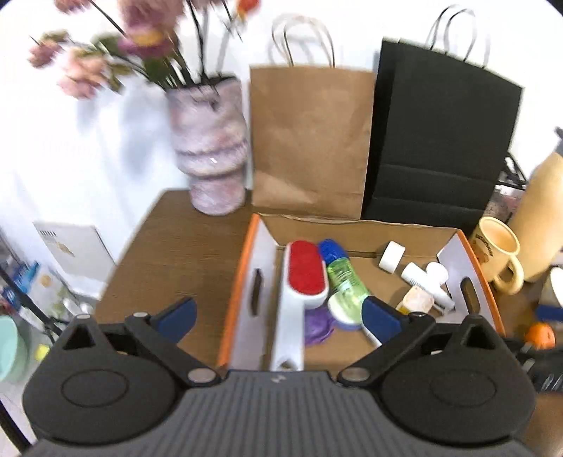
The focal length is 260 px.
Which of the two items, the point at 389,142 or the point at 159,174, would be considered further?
the point at 159,174

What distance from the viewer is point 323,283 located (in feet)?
1.04

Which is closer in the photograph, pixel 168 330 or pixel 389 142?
pixel 168 330

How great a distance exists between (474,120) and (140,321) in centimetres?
48.0

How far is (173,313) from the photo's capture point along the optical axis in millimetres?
111

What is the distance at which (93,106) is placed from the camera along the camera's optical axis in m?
0.45

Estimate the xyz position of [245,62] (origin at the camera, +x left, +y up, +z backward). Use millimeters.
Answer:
(62, 304, -391)

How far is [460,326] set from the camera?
0.08 meters

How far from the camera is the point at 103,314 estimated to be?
0.32m

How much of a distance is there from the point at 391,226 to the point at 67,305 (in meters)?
1.31

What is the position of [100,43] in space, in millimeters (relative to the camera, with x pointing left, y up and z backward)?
(273, 290, -244)

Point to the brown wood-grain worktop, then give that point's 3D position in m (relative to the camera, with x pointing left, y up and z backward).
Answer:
(169, 239), at (0.199, -0.010, -0.444)

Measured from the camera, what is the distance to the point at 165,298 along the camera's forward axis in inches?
13.92

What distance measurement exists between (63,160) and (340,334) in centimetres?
81.8

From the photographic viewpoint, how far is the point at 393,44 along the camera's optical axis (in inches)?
10.98

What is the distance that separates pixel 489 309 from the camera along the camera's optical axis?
0.26 m

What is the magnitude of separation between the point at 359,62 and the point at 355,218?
0.29m

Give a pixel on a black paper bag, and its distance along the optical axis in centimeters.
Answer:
(443, 141), 34.5 centimeters

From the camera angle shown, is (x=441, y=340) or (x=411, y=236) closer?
(x=441, y=340)

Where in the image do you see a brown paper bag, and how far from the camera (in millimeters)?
[311, 141], 420 millimeters
